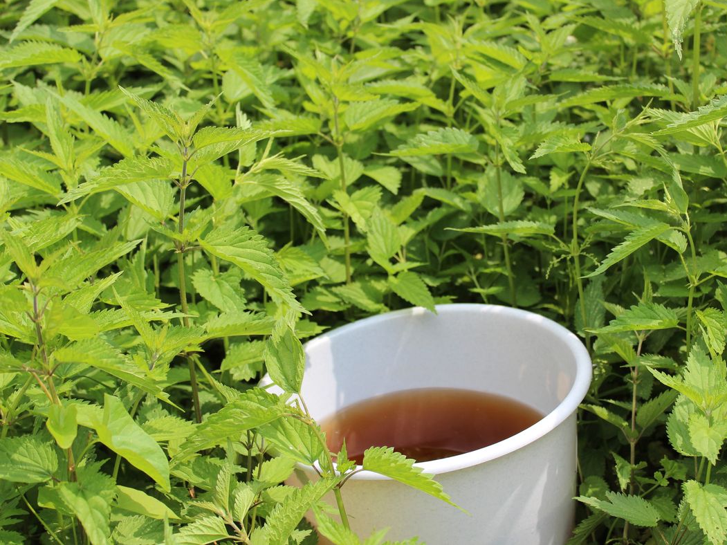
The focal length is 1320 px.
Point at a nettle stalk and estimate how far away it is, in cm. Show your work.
Pixel: (183, 275)
Endpoints: (180, 144), (196, 421)
Size in pixels = sqrt((196 - 180)^2 + (421 - 144)^2) = 277 px
Real size: about 21.4 cm
Distance = focal length * real size / size in pixels = 1320 * 21.4 / 277 = 102.0 cm
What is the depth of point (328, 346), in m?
1.134
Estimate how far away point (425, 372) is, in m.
1.188
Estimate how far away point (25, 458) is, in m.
0.911
